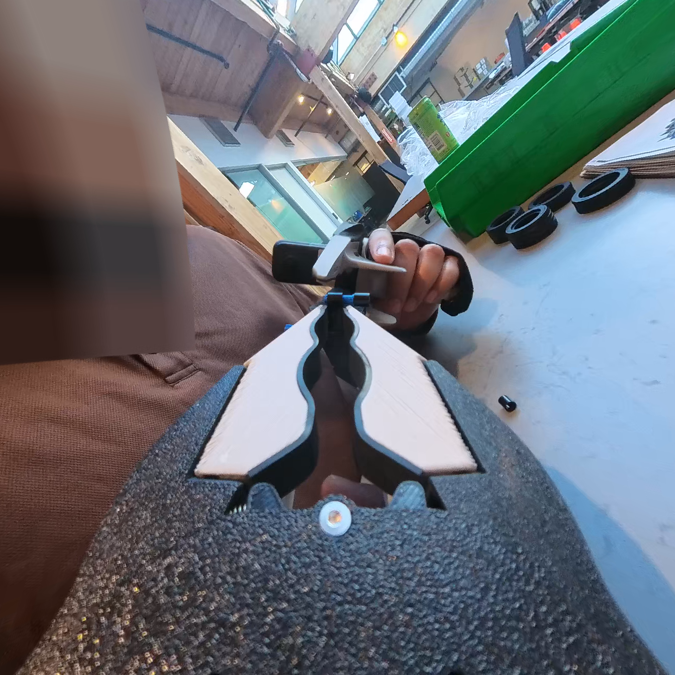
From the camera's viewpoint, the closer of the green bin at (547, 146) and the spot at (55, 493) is the spot at (55, 493).
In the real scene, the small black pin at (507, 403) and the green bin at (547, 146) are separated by 37 cm, point to point.
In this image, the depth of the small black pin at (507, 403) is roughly 18 cm.
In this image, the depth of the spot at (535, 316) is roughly 22 cm.
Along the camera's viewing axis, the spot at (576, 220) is 28 cm out.
